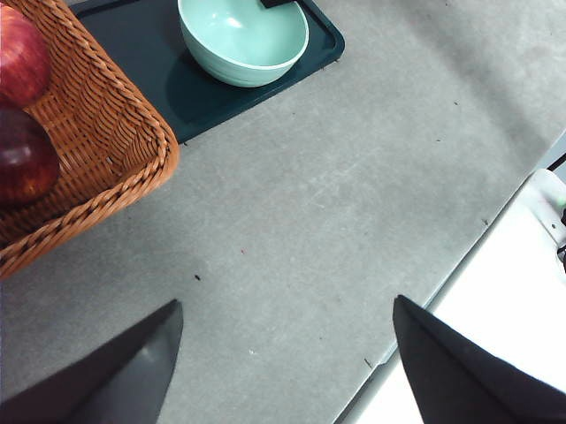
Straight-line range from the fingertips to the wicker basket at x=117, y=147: 24.6 cm.
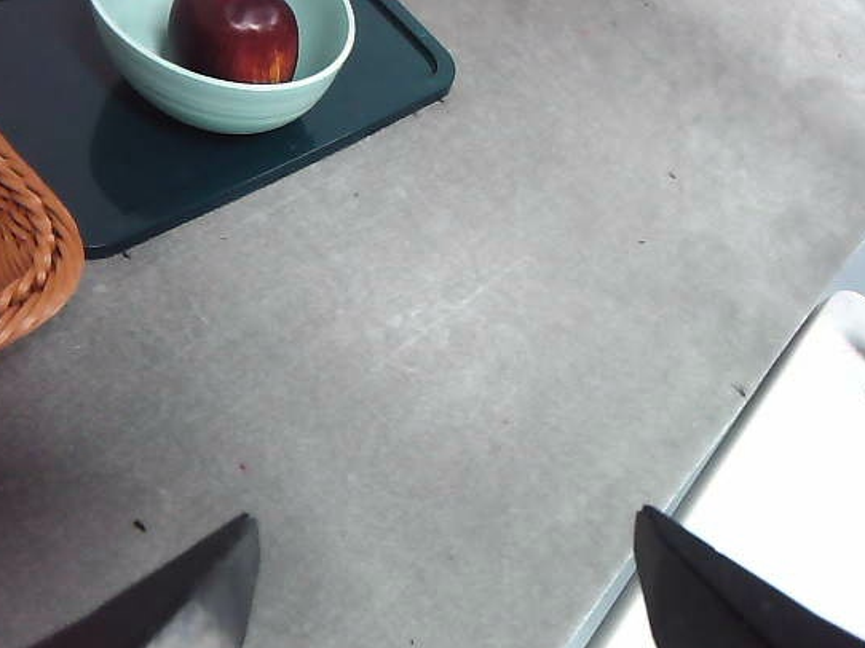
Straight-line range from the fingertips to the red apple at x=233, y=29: 28.9 cm.
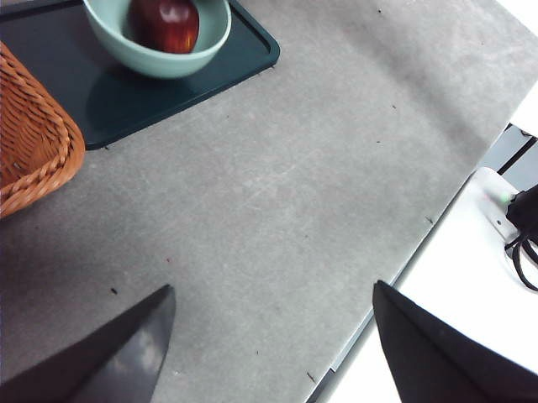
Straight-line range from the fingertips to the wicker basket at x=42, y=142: 21.7 cm.
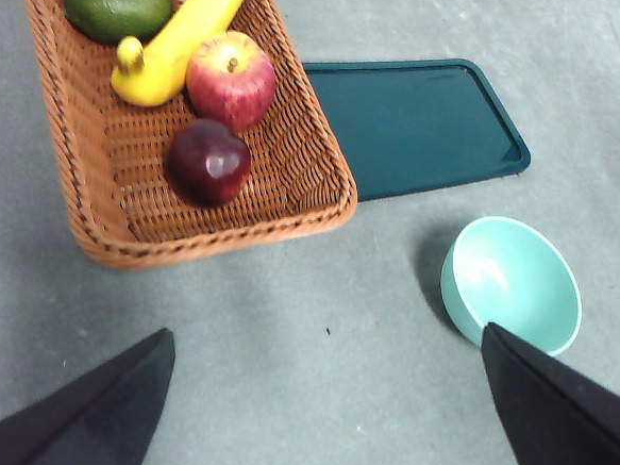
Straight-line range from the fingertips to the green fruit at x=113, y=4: 37.2 cm.
